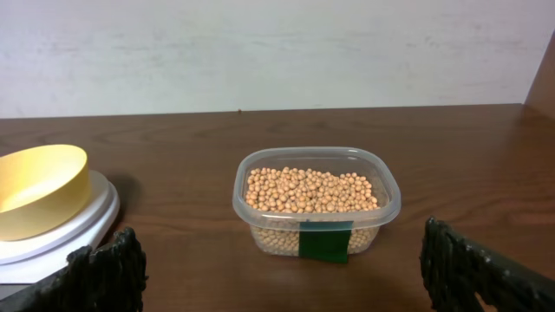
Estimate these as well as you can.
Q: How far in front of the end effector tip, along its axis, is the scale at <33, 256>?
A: 131 mm
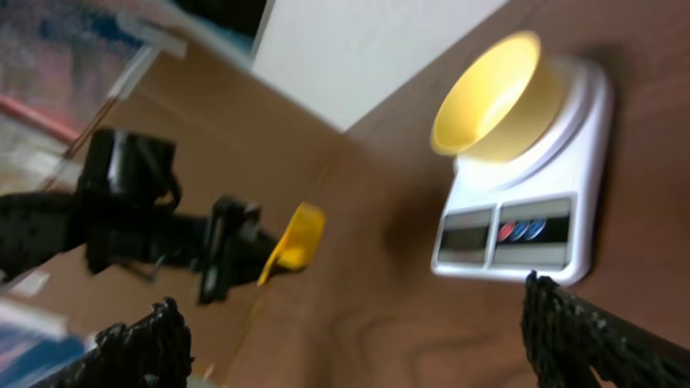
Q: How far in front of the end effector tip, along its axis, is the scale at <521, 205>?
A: 185 mm
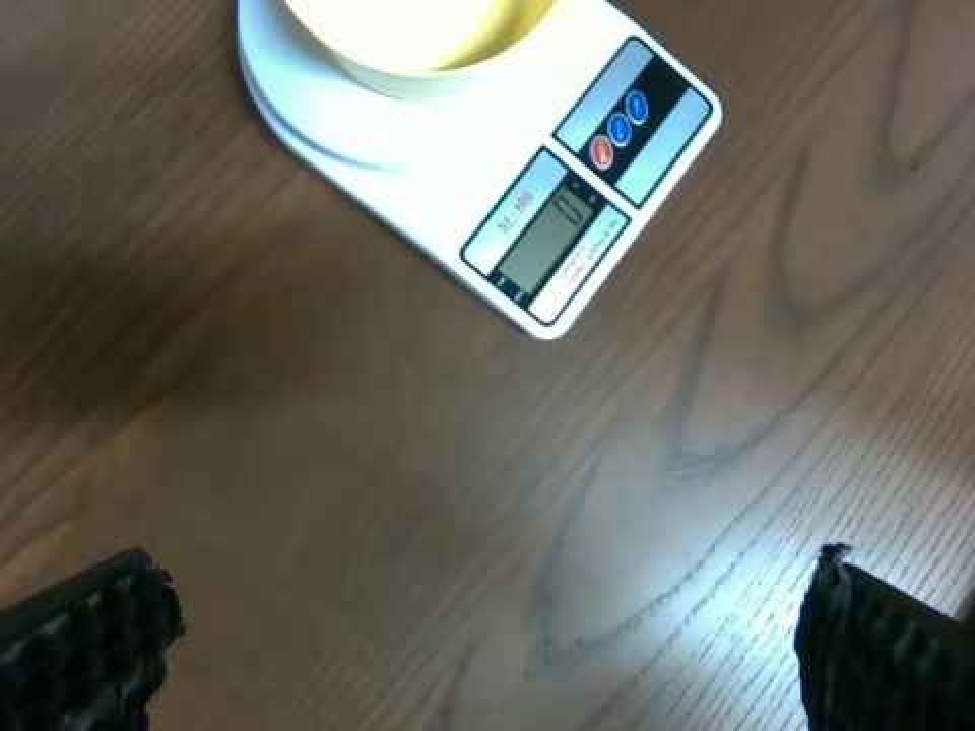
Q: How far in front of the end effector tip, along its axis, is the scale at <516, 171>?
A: 245 mm
